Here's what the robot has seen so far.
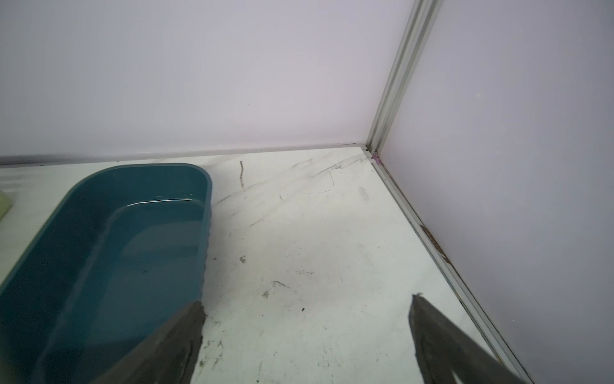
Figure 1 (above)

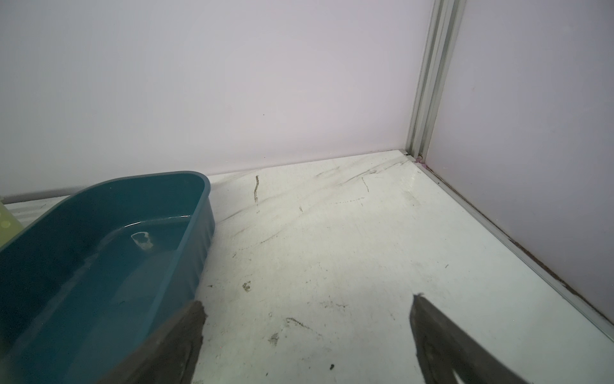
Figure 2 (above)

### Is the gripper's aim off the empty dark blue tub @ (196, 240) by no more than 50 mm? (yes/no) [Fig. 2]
no

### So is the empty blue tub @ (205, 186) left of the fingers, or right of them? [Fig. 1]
left

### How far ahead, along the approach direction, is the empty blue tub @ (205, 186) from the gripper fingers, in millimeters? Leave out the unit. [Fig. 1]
215

